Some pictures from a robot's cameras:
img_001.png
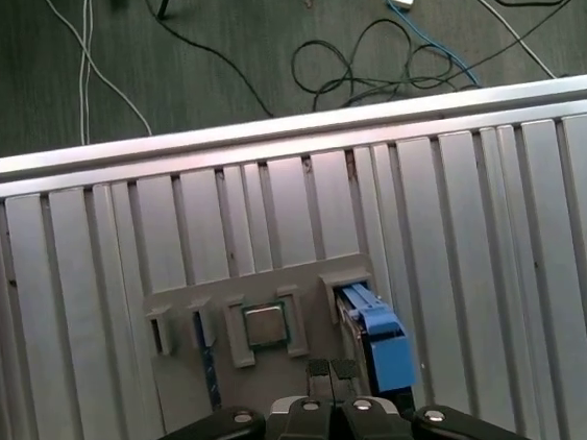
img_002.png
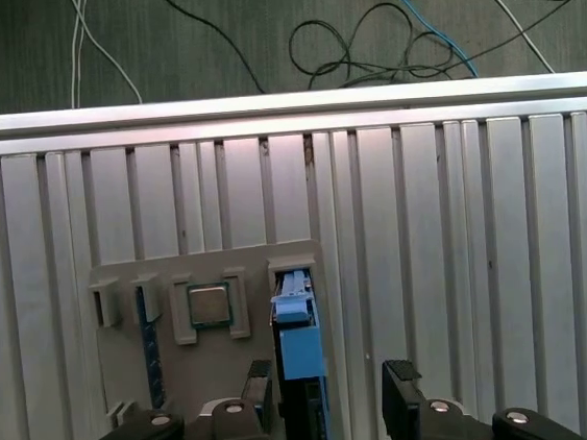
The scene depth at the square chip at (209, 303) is 14 in.
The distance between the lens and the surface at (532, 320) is 15 in.
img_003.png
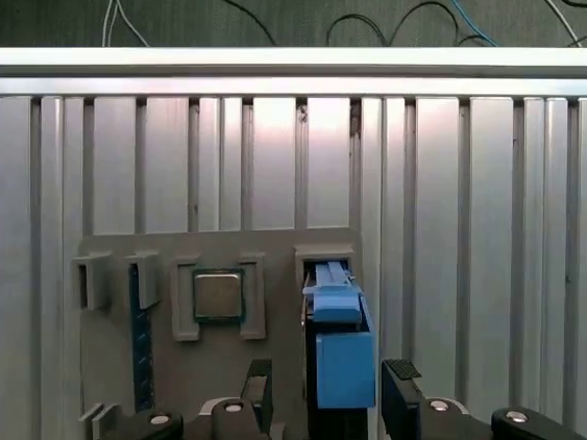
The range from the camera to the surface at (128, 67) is 13 in.
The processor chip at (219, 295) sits 12 in from the camera.
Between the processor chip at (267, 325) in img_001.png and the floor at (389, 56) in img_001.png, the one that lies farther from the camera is the floor.
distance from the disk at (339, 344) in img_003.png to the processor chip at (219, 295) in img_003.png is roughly 6 in
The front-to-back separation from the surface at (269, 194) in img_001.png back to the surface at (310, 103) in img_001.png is 33 in.
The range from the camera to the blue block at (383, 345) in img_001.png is 9 in.
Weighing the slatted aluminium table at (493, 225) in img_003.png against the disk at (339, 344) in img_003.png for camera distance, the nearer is the disk.
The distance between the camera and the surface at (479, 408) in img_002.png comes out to 15 in.
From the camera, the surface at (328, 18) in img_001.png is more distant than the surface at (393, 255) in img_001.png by 34 in.
